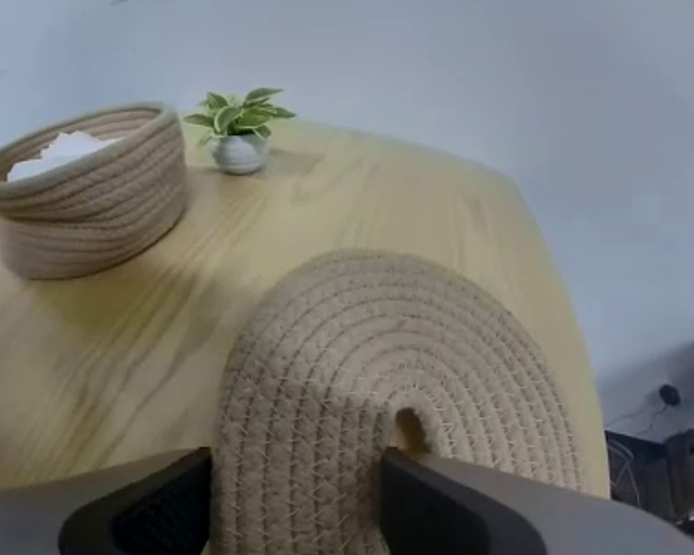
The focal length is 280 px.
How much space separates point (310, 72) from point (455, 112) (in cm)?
22.2

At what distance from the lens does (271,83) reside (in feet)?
1.307

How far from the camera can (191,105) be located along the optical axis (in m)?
0.437

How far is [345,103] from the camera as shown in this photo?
1.322ft

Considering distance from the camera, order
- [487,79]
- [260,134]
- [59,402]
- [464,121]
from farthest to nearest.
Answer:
[464,121], [487,79], [260,134], [59,402]

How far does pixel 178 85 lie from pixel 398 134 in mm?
408

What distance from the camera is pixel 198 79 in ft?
1.325

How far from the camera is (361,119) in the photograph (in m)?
0.415

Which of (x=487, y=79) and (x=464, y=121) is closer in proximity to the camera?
(x=487, y=79)

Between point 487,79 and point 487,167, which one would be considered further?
point 487,167

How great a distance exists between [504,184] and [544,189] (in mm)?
79

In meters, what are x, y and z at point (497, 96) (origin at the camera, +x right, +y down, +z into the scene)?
(0.217, -0.259, 0.347)

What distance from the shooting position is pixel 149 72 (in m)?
0.396

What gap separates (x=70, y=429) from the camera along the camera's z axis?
3.37 inches

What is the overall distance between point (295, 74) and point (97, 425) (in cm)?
49.1

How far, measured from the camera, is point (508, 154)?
394 millimetres

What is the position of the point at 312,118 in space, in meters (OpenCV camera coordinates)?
(-0.051, -0.263, 0.428)

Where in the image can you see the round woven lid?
(367, 447)
